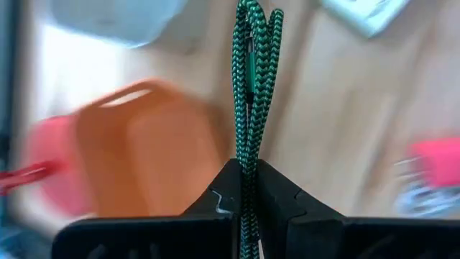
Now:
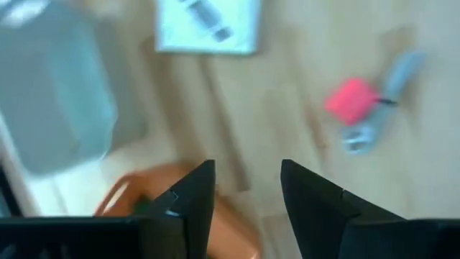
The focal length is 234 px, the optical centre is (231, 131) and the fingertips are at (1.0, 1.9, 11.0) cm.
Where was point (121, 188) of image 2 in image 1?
[139, 93]
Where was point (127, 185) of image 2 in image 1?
[147, 93]
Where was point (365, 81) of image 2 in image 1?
out of view
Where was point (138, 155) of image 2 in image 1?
[173, 67]
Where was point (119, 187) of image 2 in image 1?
[137, 90]
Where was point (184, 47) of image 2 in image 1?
out of view
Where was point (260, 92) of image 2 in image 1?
[350, 84]
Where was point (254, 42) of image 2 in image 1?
[390, 23]
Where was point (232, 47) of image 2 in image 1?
[364, 16]
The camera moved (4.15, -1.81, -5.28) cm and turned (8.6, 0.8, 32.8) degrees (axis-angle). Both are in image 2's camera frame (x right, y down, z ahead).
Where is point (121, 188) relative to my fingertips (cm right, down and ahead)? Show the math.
Match in image 1: (139, 93)
Lens distortion: small
With the camera's turn undone = (139, 93) rotated by (-8.6, -0.8, -32.8) degrees = (139, 184)
Parallax in x = 139 - 121 = 18 px
Pixels from centre = 139 - 231 = -92 px
Depth = (focal length * move right - pixels from centre * move ahead) / parallax = (234 * 4.15 - (-92) * (-5.28)) / 18 = (971.1 - 485.76) / 18 = 485.34 / 18 = 27.0 cm
Right of the camera ≈ -12.8 cm
Down from the camera ≈ 6.6 cm
Offset = (right, down, depth) - fingertips = (-12.8, 6.6, 27.0) - (1.0, 1.9, 11.0) = (-13.8, 4.7, 16.0) cm
Would the fingertips close on that exact spot? no
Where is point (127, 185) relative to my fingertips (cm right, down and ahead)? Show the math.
Match in image 1: (147, 93)
Lens distortion: small
With the camera's turn undone = (147, 93) rotated by (-8.6, -0.8, -32.8) degrees = (146, 179)
Parallax in x = 146 - 127 = 19 px
Pixels from centre = 146 - 231 = -85 px
Depth = (focal length * move right - pixels from centre * move ahead) / parallax = (234 * 4.15 - (-85) * (-5.28)) / 19 = (971.1 - 448.8) / 19 = 522.3 / 19 = 27.5 cm
Right of the camera ≈ -12.4 cm
Down from the camera ≈ 6.4 cm
Offset = (right, down, depth) - fingertips = (-12.4, 6.4, 27.5) - (1.0, 1.9, 11.0) = (-13.4, 4.5, 16.5) cm
Would the fingertips close on that exact spot? no
